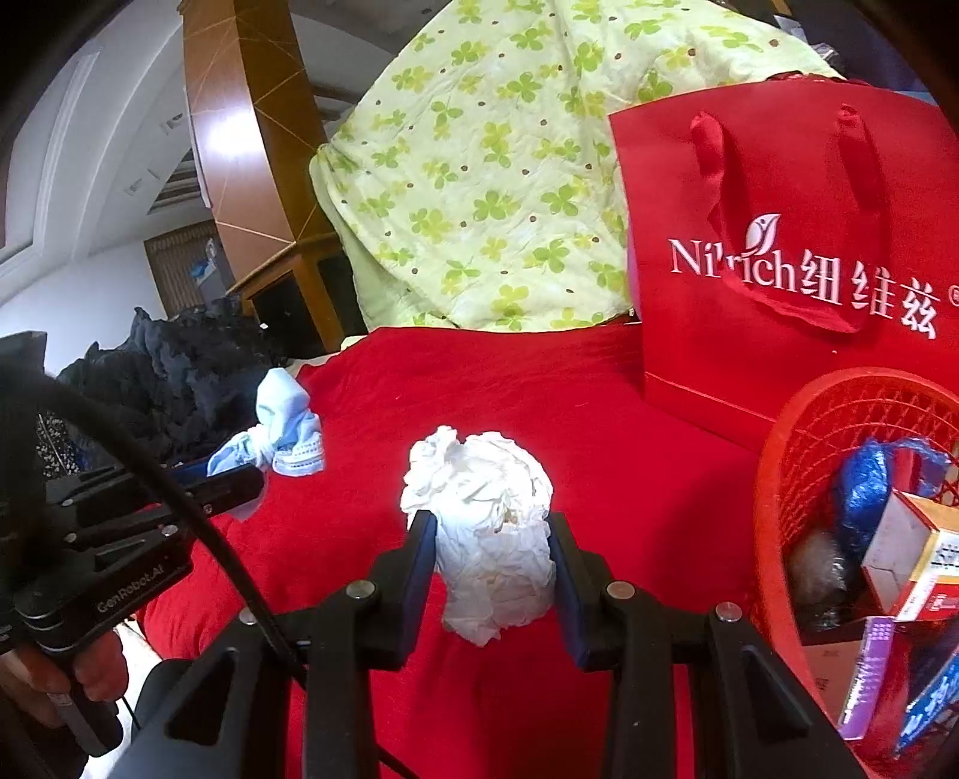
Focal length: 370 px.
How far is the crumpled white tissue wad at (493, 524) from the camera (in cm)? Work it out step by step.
Actual span ≈ 3.8 cm
Edges: (436, 546), (550, 503)
Span in the image = sqrt((550 - 436)^2 + (546 - 503)^2) = 122 px
Depth = focal length * actual span / span in the image = 370 * 3.8 / 122 = 11.5 cm
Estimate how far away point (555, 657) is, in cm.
20.8
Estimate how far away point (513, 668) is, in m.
0.210
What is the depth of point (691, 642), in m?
0.063
